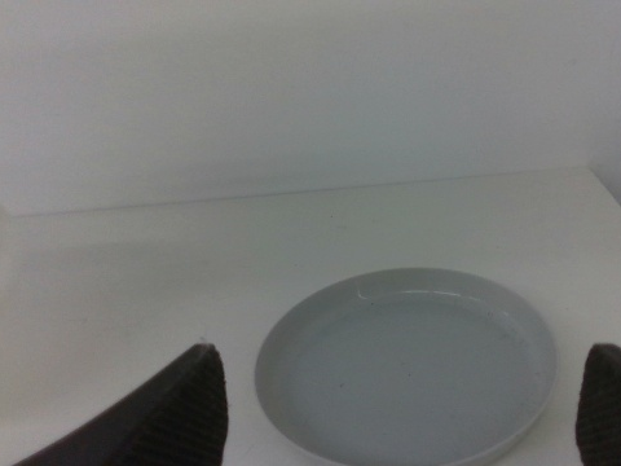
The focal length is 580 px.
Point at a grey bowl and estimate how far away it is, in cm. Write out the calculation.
Pixel: (406, 360)
Endpoints: (256, 366), (555, 366)
Size in the image = 555 − 256 = 299 px
Actual size ≈ 18.2 cm
Distance = focal length × actual size / size in the image = 580 × 18.2 / 299 = 35.3 cm
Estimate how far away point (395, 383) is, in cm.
36.2
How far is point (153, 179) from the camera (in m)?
0.65
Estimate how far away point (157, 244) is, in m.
0.56
